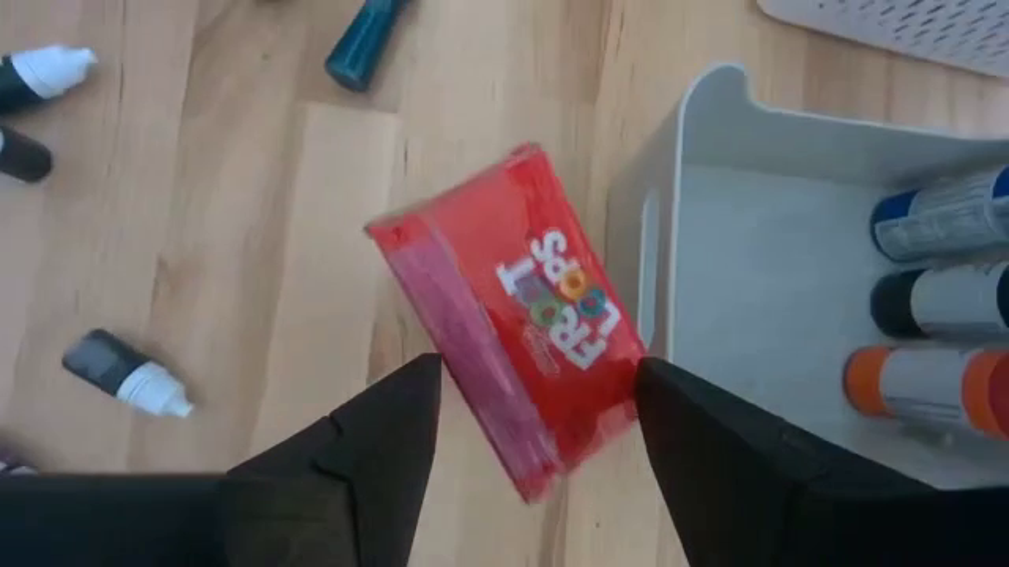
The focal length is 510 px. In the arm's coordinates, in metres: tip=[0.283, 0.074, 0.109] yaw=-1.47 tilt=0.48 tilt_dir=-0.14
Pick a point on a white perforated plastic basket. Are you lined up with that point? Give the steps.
White perforated plastic basket: pixel (951, 32)
Where the gripper would land: (549, 373)
Offset right in the image ~ 0.220 m
Offset up in the image ~ 0.156 m
Image right, in the arm's axes = (cos(yaw), sin(yaw)) = (cos(-1.47), sin(-1.47)) = (0.101, -0.995)
Image up, in the arm's axes = (-sin(yaw), cos(yaw)) = (0.995, 0.101)
Move = offset right * image right + offset up * image up = 0.220 * (0.101, -0.995) + 0.156 * (0.995, 0.101) = (0.177, -0.203) m
Target = tip + move = (0.283, 0.074) + (0.177, -0.203) = (0.460, -0.129) m
Distance to move = sqrt(0.177**2 + (-0.203)**2) = 0.269 m
Lined up (within 0.02 m)? 0.269 >= 0.02, so no
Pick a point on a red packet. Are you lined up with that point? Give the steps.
Red packet: pixel (492, 259)
Where the gripper would land: (549, 373)
Offset right in the image ~ -0.013 m
Offset up in the image ~ 0.023 m
Image right, in the arm's axes = (cos(yaw), sin(yaw)) = (cos(-1.47), sin(-1.47)) = (0.101, -0.995)
Image up, in the arm's axes = (-sin(yaw), cos(yaw)) = (0.995, 0.101)
Move = offset right * image right + offset up * image up = -0.013 * (0.101, -0.995) + 0.023 * (0.995, 0.101) = (0.022, 0.015) m
Target = tip + move = (0.283, 0.074) + (0.022, 0.015) = (0.305, 0.089) m
Distance to move = sqrt(0.022**2 + 0.015**2) = 0.027 m
Lined up (within 0.02 m)? 0.027 >= 0.02, so no
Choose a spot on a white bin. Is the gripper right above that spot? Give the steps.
White bin: pixel (744, 260)
Where the gripper would land: (549, 373)
Offset right in the image ~ 0.125 m
Offset up in the image ~ 0.046 m
Image right, in the arm's axes = (cos(yaw), sin(yaw)) = (cos(-1.47), sin(-1.47)) = (0.101, -0.995)
Image up, in the arm's axes = (-sin(yaw), cos(yaw)) = (0.995, 0.101)
Move = offset right * image right + offset up * image up = 0.125 * (0.101, -0.995) + 0.046 * (0.995, 0.101) = (0.058, -0.120) m
Target = tip + move = (0.283, 0.074) + (0.058, -0.120) = (0.341, -0.046) m
Distance to move = sqrt(0.058**2 + (-0.120)**2) = 0.133 m
Lined up (within 0.02 m)? 0.133 >= 0.02, so no
